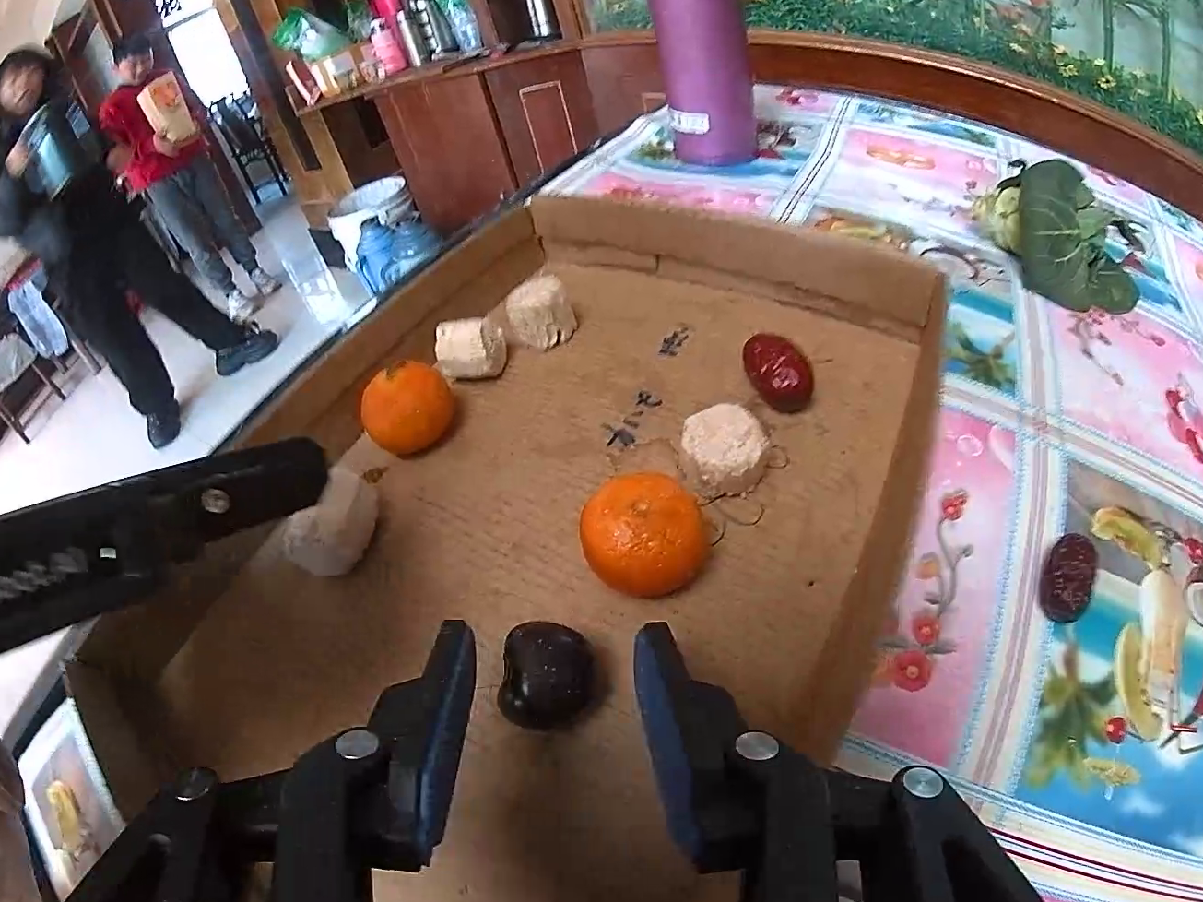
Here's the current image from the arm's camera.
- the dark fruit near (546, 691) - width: 2.2 centimetres.
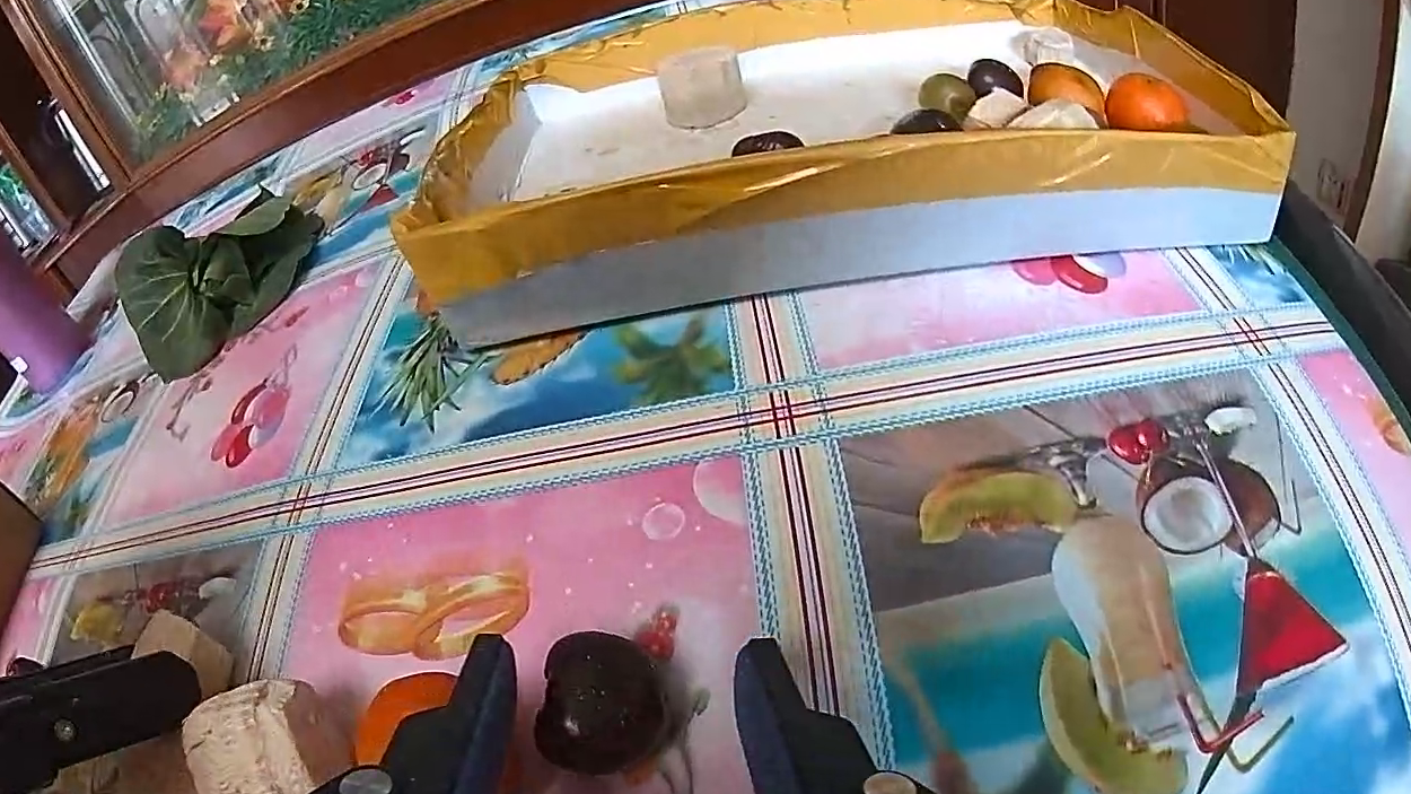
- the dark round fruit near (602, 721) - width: 2.3 centimetres.
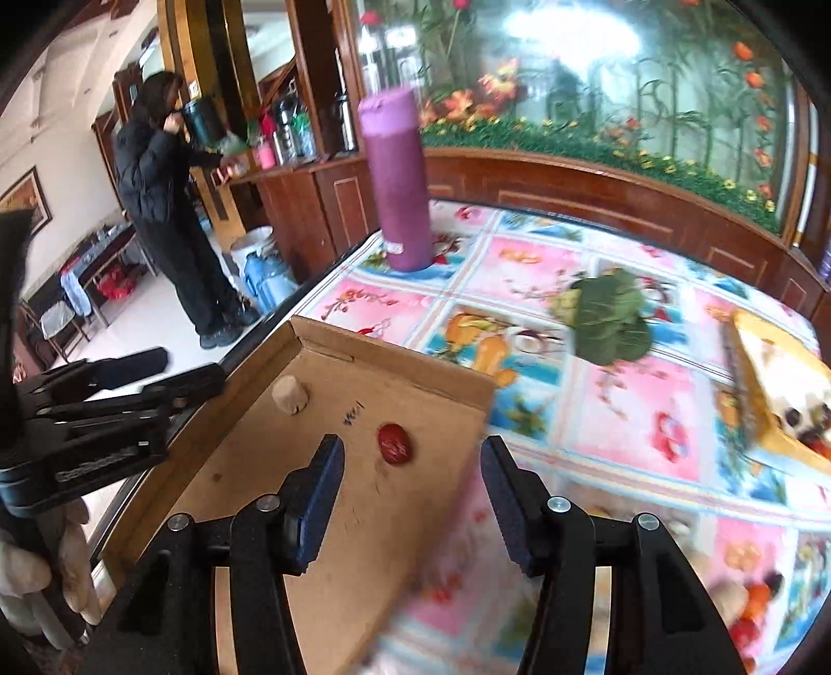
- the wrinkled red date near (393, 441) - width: 2.1 centimetres.
